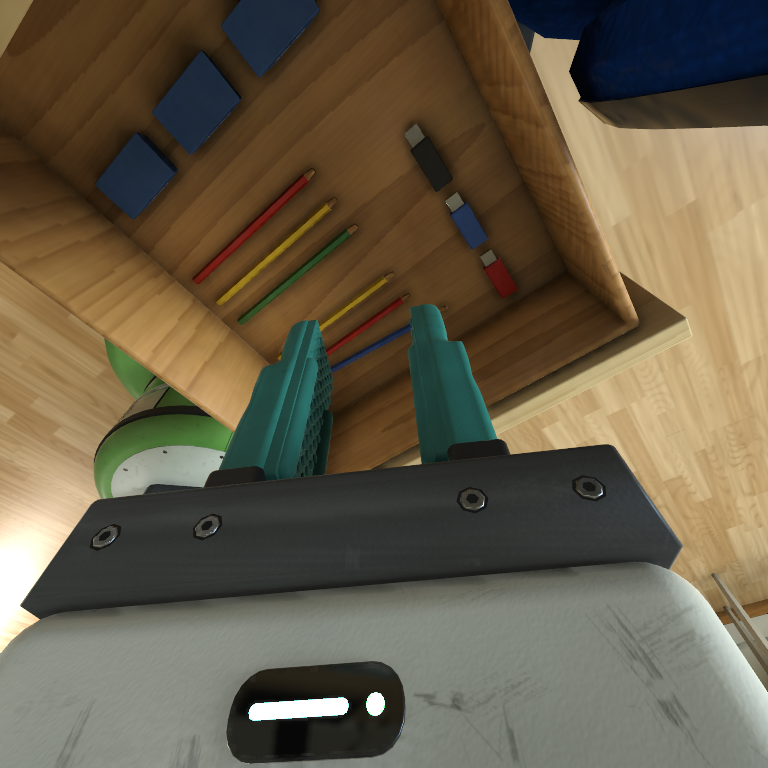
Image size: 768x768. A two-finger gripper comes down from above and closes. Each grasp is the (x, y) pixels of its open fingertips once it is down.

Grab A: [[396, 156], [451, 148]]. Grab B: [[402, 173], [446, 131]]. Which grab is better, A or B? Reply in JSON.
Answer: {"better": "B", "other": "blocked"}

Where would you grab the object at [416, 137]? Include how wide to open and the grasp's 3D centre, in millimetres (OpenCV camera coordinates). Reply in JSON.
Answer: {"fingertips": [[407, 174], [447, 140]], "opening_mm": 40, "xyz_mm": [36, -189, 323]}

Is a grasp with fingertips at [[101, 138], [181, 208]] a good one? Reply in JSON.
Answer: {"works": true}

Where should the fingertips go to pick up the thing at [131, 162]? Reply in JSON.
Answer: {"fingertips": [[109, 144], [171, 205]]}

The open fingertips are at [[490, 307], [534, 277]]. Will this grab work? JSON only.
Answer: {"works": false, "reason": "blocked"}

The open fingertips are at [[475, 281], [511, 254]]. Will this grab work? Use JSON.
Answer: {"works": true}

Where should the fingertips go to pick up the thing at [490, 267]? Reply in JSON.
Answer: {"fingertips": [[481, 281], [512, 262]]}

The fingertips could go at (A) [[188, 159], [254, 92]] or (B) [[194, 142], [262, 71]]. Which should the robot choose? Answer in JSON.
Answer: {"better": "A", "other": "finger_hits_object"}

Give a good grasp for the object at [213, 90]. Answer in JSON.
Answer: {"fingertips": [[168, 67], [232, 140]]}

